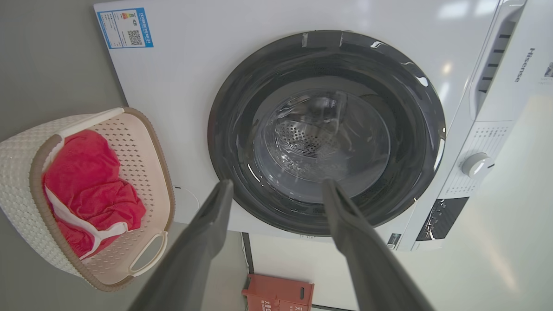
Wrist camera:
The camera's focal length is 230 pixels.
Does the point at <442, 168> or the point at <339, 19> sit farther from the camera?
Probably the point at <442, 168>.

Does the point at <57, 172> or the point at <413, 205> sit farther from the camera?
Probably the point at <413, 205>.

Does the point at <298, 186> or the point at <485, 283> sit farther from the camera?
Probably the point at <485, 283>.

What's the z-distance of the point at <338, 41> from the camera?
36.2 centimetres from the camera.

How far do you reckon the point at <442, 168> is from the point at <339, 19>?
I'd say 38.6 centimetres.

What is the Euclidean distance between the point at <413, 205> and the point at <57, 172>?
roughly 74.6 centimetres

